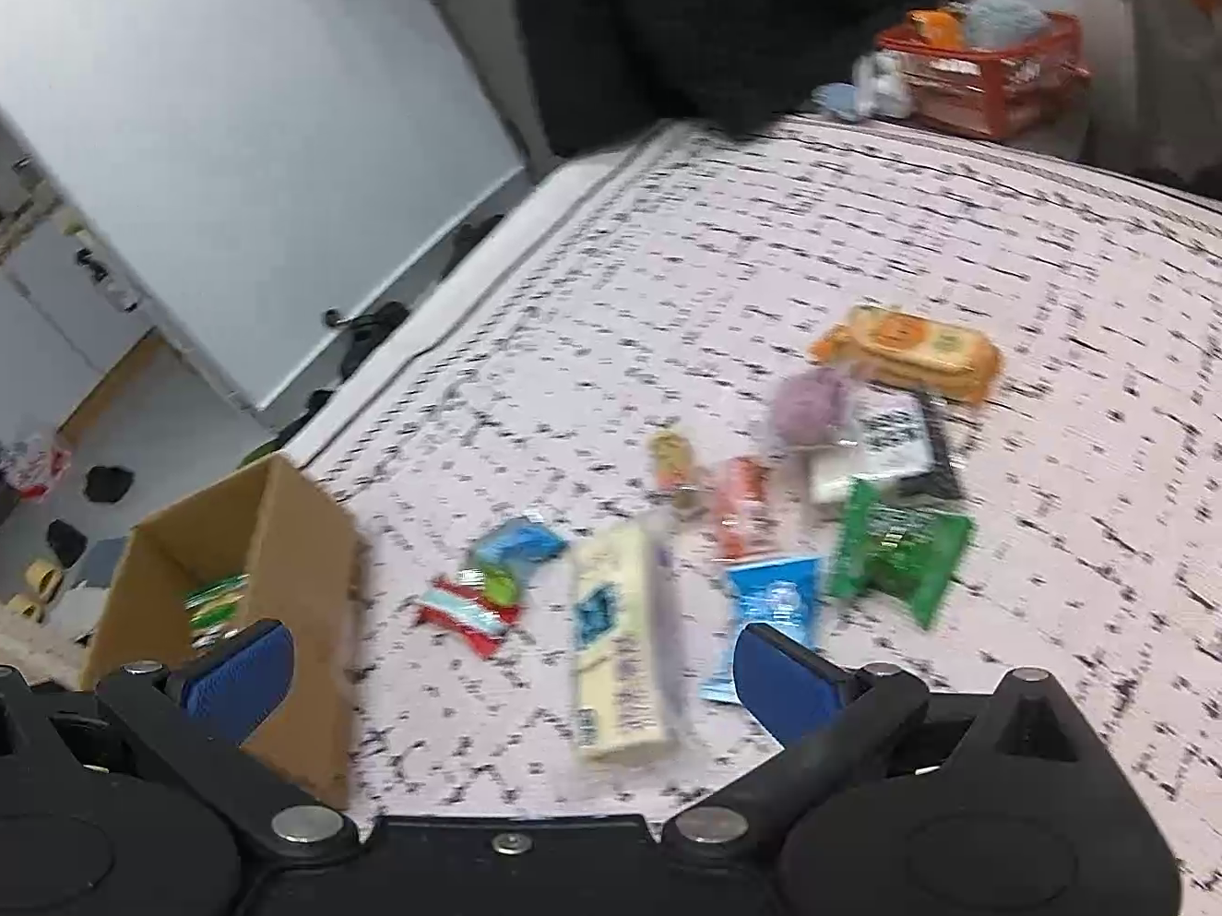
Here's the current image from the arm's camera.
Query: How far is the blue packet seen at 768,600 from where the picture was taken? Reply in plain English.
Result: 25.9 centimeters.
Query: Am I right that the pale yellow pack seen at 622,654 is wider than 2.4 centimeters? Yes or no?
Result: yes
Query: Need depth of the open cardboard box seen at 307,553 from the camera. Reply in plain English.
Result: Approximately 37.2 centimeters.
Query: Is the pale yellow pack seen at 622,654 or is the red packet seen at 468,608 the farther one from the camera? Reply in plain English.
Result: The red packet is the more distant one.
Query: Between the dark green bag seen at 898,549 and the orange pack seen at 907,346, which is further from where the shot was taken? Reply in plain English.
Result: The orange pack, by depth.
